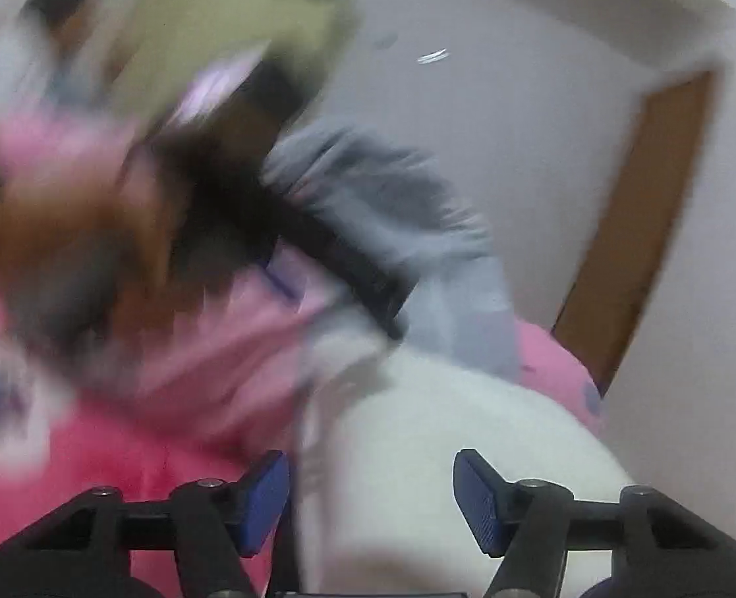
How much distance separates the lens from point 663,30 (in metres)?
2.143

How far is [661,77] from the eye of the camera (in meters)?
2.088

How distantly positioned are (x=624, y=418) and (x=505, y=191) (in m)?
1.376

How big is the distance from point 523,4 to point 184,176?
2.780 m

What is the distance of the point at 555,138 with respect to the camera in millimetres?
2415

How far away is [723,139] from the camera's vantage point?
1391mm

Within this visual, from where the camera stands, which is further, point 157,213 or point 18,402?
point 18,402

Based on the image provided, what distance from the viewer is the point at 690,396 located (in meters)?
1.202

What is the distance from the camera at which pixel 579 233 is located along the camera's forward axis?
248.7 cm

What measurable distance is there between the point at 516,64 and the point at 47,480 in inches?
106.42

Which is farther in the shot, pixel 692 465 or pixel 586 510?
pixel 692 465

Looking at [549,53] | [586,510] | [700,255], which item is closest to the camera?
[586,510]

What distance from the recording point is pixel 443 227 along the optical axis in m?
0.612

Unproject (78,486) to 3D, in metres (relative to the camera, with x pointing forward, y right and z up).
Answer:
(0.331, -0.238, -0.147)

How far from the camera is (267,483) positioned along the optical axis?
0.106 metres

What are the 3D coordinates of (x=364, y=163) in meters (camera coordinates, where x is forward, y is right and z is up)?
(0.625, -0.004, 0.176)

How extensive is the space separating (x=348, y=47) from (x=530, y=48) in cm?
97.3
